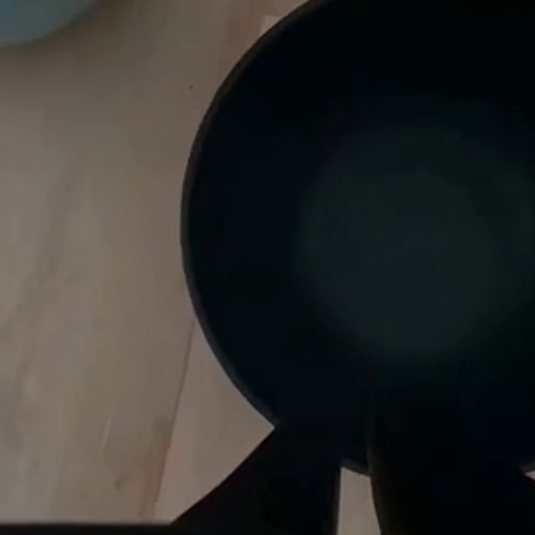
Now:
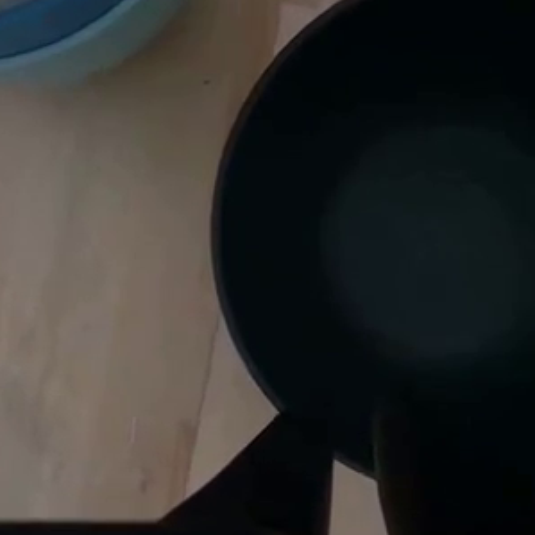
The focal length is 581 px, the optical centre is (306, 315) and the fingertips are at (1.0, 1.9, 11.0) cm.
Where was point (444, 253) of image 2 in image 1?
[415, 251]
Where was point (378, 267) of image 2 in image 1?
[350, 264]
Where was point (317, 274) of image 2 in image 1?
[290, 269]
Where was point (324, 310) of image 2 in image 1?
[296, 304]
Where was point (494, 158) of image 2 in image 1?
[464, 160]
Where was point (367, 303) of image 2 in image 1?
[340, 299]
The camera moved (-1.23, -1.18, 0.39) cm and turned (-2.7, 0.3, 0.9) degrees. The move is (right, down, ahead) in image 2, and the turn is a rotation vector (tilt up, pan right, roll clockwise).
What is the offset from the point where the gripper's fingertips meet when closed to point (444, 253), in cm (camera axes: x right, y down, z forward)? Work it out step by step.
In image 1: (415, 251)
Lens distortion: small
Corrected for the turn = (415, 251) rotated by (2.7, -0.3, -0.9) degrees = (411, 222)
Disparity in x = 411 − 444 = -33 px
Pixels from centre = 411 − 306 = 105 px
Depth = (focal length × move right − pixels from centre × move ahead) ÷ disparity = (581 × (-1.23) − 105 × 0.39) ÷ (-33) = (-714.63 − 40.95) ÷ (-33) = -755.58 ÷ (-33) = 22.9 cm
Right of the camera = (x − centre x) × depth ÷ focal length = (444 − 306) × 22.9 ÷ 581 = 5.4 cm
Down from the camera = (y − centre y) × depth ÷ focal length = (253 − 315) × 22.9 ÷ 581 = -2.4 cm
From the fingertips = (right, down, depth) − fingertips = (5.4, -2.4, 22.9) − (1.0, 1.9, 11.0) = (4.4, -4.3, 11.9) cm
Between the fingers? no
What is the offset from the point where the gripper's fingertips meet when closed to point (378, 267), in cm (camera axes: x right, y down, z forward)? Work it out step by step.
In image 1: (350, 264)
Lens distortion: small
Corrected for the turn = (350, 264) rotated by (2.7, -0.3, -0.9) degrees = (346, 236)
Disparity in x = 346 − 378 = -32 px
Pixels from centre = 346 − 306 = 40 px
Depth = (focal length × move right − pixels from centre × move ahead) ÷ disparity = (581 × (-1.23) − 40 × 0.39) ÷ (-32) = (-714.63 − 15.6) ÷ (-32) = -730.23 ÷ (-32) = 22.8 cm
Right of the camera = (x − centre x) × depth ÷ focal length = (378 − 306) × 22.8 ÷ 581 = 2.8 cm
Down from the camera = (y − centre y) × depth ÷ focal length = (267 − 315) × 22.8 ÷ 581 = -1.9 cm
From the fingertips = (right, down, depth) − fingertips = (2.8, -1.9, 22.8) − (1.0, 1.9, 11.0) = (1.8, -3.8, 11.8) cm
Between the fingers? no
